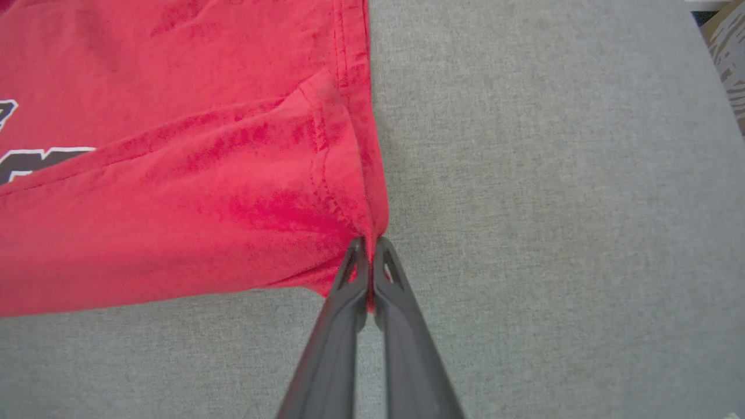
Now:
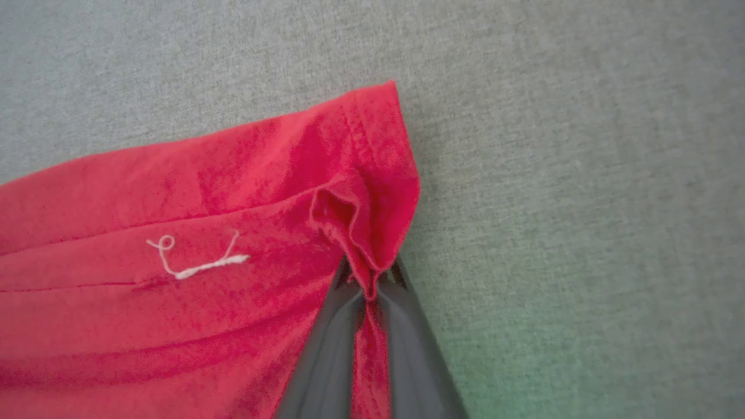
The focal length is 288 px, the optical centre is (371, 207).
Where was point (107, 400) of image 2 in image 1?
[145, 273]
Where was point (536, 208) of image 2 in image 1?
[447, 164]
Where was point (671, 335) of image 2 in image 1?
[518, 242]
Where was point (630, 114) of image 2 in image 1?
[506, 116]
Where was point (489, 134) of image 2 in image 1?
[425, 119]
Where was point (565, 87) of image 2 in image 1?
[471, 96]
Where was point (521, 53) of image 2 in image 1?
[449, 74]
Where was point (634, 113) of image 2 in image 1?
[508, 116]
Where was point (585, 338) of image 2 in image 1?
[468, 241]
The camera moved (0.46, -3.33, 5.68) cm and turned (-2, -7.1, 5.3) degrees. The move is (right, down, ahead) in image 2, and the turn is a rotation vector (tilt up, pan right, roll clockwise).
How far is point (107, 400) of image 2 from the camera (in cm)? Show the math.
Match in image 1: (145, 273)
Lens distortion: too large to triangulate
Estimated depth ≈ 10.0 cm
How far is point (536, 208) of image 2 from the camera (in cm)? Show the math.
Match in image 1: (447, 164)
Lens distortion: small
Corrected for the turn = (447, 164) rotated by (2, 7.1, -5.3) degrees = (482, 143)
Parallax in y = 143 − 208 = -65 px
Pixels from centre = 143 − 207 = -64 px
Depth = (focal length × move down − pixels from centre × move ahead) ÷ parallax = (288 × (-3.33) − (-64) × 5.68) ÷ (-65) = (-959.04 − (-363.52)) ÷ (-65) = -595.52 ÷ (-65) = 9.2 cm
